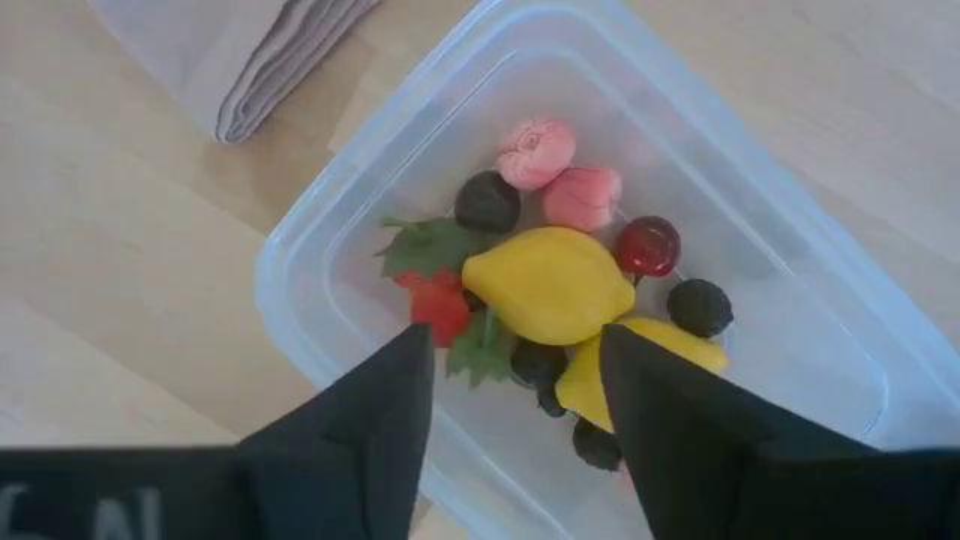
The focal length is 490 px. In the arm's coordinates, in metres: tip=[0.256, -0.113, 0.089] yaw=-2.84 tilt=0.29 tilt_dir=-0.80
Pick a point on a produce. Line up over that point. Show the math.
Produce: pixel (548, 285)
Where the gripper would land: (533, 322)
Error right in the image ~ 0.005 m
Error up in the image ~ 0.011 m
Image right, in the arm's axes = (cos(yaw), sin(yaw)) = (cos(-2.84), sin(-2.84)) = (-0.955, -0.297)
Image up, in the arm's axes = (-sin(yaw), cos(yaw)) = (0.297, -0.955)
Move = error right * image right + error up * image up = 0.005 * (-0.955, -0.297) + 0.011 * (0.297, -0.955) = (-0.002, -0.012) m
New position = tip + move = (0.256, -0.113) + (-0.002, -0.012) = (0.254, -0.125) m
Length of the move = sqrt((-0.002)**2 + (-0.012)**2) = 0.012 m
Lined up before the move (within 0.02 m)? 0.012 < 0.02, so yes
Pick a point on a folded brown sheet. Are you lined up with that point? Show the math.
Folded brown sheet: pixel (257, 60)
Where the gripper would land: (533, 322)
Error right in the image ~ -0.107 m
Error up in the image ~ 0.091 m
Image right, in the arm's axes = (cos(yaw), sin(yaw)) = (cos(-2.84), sin(-2.84)) = (-0.955, -0.297)
Image up, in the arm's axes = (-sin(yaw), cos(yaw)) = (0.297, -0.955)
Move = error right * image right + error up * image up = -0.107 * (-0.955, -0.297) + 0.091 * (0.297, -0.955) = (0.129, -0.055) m
New position = tip + move = (0.256, -0.113) + (0.129, -0.055) = (0.385, -0.168) m
Length of the move = sqrt(0.129**2 + (-0.055)**2) = 0.140 m
Lined up (within 0.02 m)? 0.140 >= 0.02, so no
